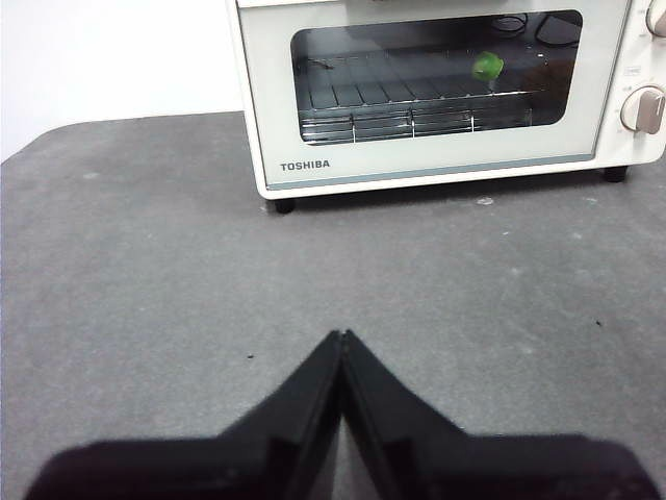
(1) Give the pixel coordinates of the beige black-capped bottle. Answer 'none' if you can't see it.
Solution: none
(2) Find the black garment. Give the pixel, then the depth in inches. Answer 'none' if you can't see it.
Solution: none
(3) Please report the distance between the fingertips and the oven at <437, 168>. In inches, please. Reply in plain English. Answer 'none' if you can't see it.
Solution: 12.7 in away.
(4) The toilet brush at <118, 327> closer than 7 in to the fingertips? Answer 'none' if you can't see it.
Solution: none
